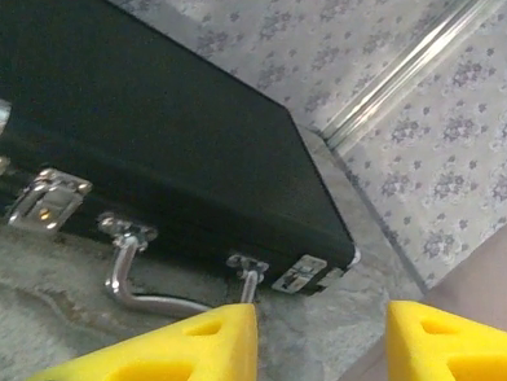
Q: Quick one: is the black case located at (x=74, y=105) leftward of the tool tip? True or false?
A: true
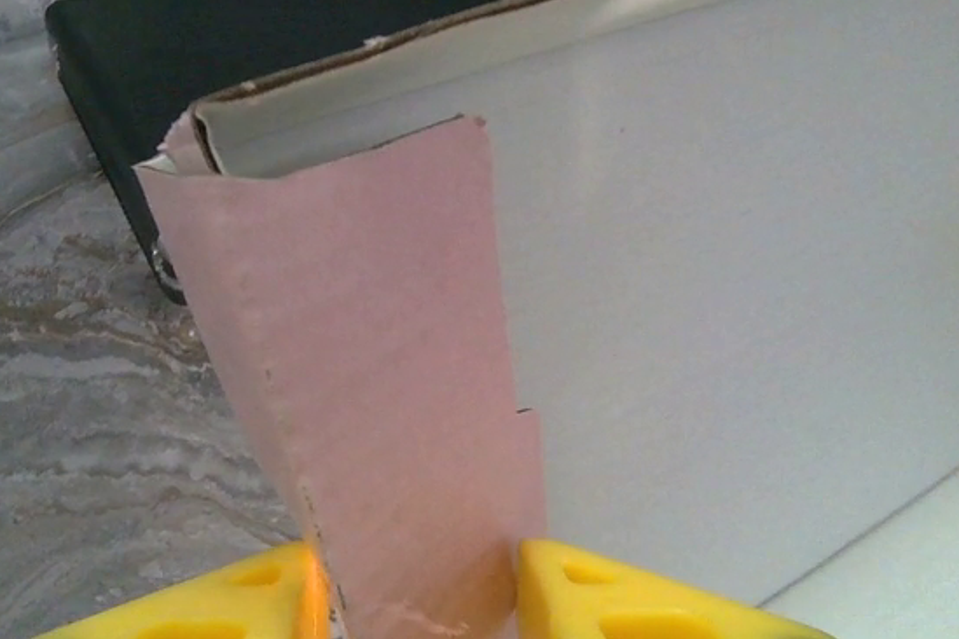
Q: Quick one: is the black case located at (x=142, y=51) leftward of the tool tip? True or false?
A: true
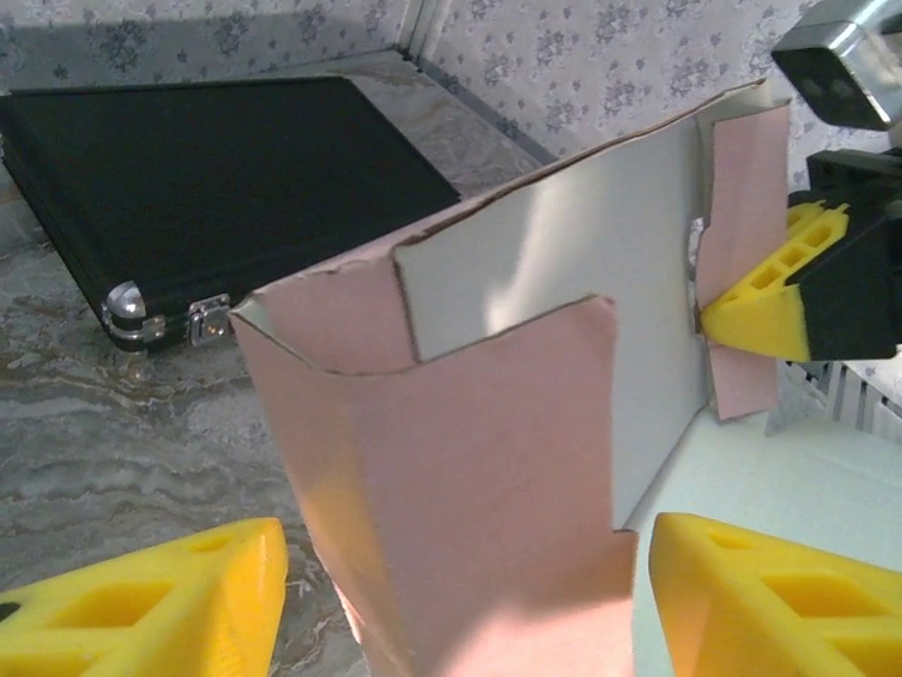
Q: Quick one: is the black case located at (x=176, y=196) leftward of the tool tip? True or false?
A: true
